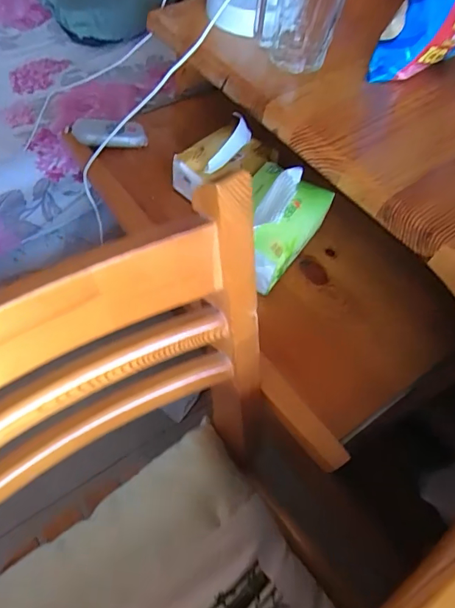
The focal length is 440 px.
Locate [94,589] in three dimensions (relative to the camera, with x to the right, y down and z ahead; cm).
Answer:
(-13.0, 27.8, 40.8)

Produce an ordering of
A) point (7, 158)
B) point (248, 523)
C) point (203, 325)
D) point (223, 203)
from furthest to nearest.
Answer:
point (7, 158) > point (248, 523) > point (203, 325) > point (223, 203)

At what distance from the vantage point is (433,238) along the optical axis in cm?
42.8

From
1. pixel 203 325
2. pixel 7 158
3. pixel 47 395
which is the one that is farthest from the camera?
pixel 7 158

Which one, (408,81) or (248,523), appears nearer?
(248,523)

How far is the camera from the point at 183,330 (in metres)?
0.350

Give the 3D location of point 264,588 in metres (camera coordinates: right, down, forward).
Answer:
(0.037, 0.294, 0.455)

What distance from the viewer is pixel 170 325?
352 millimetres

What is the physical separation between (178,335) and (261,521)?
0.275 metres

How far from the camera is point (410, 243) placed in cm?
44.4

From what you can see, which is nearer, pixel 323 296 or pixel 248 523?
pixel 248 523

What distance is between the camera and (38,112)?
0.842 metres

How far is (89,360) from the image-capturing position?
0.330m

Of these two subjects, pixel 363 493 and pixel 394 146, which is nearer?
pixel 394 146

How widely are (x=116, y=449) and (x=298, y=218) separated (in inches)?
31.86

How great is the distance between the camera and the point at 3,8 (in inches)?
41.21

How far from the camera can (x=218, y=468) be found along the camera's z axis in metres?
0.517

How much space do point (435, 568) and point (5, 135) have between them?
89.4 cm

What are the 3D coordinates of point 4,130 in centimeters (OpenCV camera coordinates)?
(-43.0, -33.4, 80.0)

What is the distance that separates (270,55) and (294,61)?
0.101 feet

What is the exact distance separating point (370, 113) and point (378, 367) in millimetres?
286

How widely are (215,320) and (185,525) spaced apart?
24.8 centimetres

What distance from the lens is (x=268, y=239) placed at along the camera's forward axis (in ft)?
1.575
